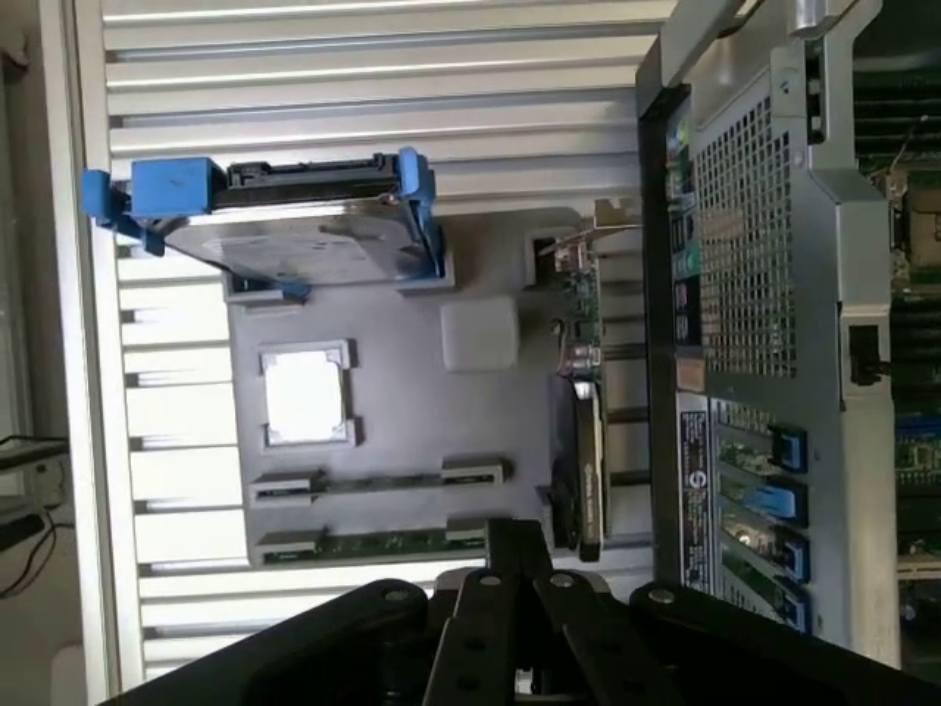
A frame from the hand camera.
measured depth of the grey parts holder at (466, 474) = 13.1 inches
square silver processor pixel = (305, 394)
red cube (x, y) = not visible
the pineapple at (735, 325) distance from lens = not found
